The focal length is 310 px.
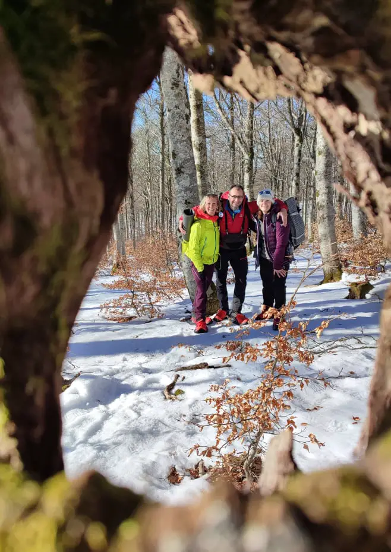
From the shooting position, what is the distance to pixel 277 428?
250 cm

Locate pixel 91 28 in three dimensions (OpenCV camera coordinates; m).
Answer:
(-0.18, -0.44, 0.55)

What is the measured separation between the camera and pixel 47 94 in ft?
1.77

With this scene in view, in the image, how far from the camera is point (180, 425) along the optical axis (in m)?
2.59

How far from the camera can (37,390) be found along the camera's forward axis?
64 centimetres

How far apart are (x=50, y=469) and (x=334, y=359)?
338 cm

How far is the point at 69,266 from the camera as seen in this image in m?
0.64

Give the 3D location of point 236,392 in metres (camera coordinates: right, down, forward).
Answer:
(0.40, 1.11, 2.95)

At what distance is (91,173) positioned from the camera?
0.60m

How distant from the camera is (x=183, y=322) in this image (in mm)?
5312

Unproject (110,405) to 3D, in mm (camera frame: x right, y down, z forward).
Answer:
(-808, 1239, 2930)

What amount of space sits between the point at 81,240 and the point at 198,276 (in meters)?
4.19

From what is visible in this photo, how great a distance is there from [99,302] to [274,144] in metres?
22.8

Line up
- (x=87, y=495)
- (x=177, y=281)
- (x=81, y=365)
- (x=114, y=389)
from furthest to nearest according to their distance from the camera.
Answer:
(x=177, y=281), (x=81, y=365), (x=114, y=389), (x=87, y=495)

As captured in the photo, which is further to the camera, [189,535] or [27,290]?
[27,290]

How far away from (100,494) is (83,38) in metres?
0.77

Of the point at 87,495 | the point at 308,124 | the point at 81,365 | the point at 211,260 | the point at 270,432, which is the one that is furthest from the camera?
the point at 308,124

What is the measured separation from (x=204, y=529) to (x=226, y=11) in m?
0.84

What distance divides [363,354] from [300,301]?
7.64 ft

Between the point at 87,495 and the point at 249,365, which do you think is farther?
the point at 249,365

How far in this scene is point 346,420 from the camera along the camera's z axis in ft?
8.05

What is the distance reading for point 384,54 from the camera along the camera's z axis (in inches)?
20.5

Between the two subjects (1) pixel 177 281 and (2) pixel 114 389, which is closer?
(2) pixel 114 389
